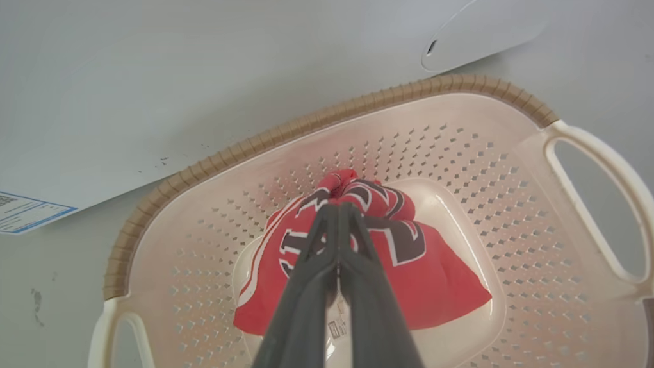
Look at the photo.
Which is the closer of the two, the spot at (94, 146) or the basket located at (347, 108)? The basket located at (347, 108).
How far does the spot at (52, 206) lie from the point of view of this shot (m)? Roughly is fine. ~0.30 m.
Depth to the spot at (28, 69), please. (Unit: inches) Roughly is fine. ~7 in.
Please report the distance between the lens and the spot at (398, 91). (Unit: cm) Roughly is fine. ~20 cm.
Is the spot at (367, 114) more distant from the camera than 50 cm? No.
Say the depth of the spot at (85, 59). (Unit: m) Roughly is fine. ~0.17 m.
